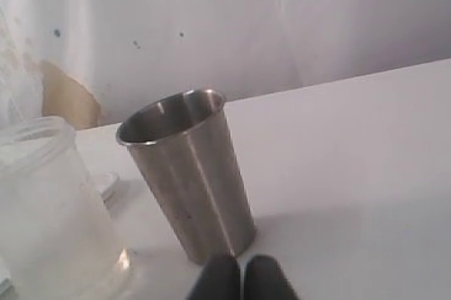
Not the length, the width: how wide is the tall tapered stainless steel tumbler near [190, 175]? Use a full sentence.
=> The real-world width of the tall tapered stainless steel tumbler near [190, 175] is close to 6.9 cm.
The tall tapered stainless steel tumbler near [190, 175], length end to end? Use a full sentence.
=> The physical length of the tall tapered stainless steel tumbler near [190, 175] comes to roughly 13.6 cm.
